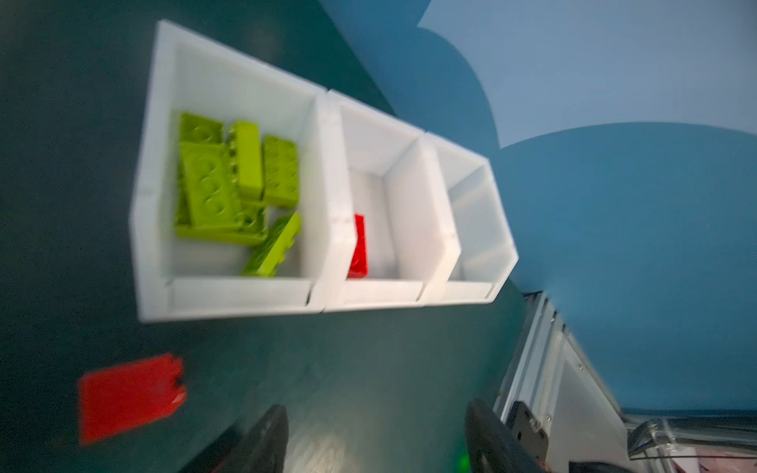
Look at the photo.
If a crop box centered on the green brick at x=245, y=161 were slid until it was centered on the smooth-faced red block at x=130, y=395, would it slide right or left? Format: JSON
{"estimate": "left"}
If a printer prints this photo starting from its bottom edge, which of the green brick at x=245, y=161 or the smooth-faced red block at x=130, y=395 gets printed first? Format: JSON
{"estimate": "the smooth-faced red block"}
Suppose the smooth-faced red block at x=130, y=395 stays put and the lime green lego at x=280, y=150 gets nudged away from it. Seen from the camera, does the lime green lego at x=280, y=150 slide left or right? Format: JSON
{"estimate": "right"}
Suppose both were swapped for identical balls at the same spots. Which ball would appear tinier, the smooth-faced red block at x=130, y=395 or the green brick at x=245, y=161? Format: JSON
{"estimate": "the green brick"}
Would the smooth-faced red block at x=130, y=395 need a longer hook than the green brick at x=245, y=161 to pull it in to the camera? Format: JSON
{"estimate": "no"}
